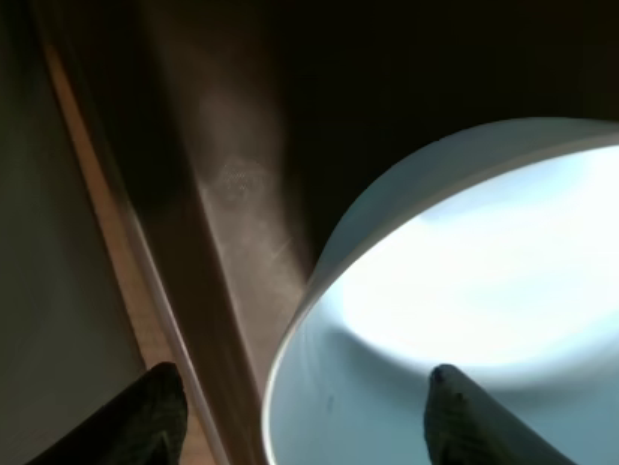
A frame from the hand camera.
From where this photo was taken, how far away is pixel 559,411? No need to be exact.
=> Approximately 149 millimeters
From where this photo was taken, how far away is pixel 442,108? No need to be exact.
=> Approximately 111 millimeters
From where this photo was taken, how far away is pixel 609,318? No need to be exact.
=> Approximately 139 millimeters
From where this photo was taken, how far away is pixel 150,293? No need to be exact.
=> Approximately 137 millimeters
